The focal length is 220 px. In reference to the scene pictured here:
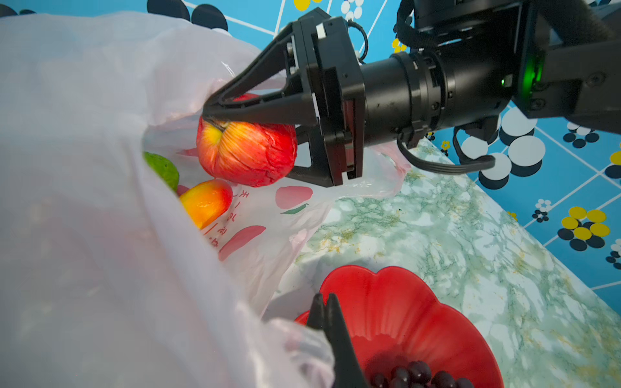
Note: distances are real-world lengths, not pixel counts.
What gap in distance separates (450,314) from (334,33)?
0.311 meters

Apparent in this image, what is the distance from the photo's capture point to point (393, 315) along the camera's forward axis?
276mm

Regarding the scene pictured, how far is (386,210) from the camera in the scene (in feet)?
1.433

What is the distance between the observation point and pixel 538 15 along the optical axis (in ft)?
0.379

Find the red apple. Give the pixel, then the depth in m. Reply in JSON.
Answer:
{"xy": [245, 154], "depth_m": 0.141}

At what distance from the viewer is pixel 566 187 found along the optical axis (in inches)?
21.26

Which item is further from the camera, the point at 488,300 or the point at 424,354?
the point at 488,300

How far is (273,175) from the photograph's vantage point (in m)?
0.153

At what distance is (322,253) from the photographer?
1.056 ft

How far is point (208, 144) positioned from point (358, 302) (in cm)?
23.4

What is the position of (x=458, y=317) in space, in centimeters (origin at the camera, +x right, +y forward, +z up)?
(16.3, 26.6, -15.7)

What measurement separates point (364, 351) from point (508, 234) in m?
0.483

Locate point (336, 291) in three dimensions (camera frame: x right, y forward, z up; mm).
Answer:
(14, 250, -120)

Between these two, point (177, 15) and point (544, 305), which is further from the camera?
point (544, 305)

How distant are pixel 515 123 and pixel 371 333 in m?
0.676

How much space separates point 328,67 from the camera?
12.0 centimetres

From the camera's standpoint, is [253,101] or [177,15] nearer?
[253,101]

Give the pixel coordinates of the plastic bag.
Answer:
(84, 168)

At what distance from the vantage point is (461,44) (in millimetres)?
142
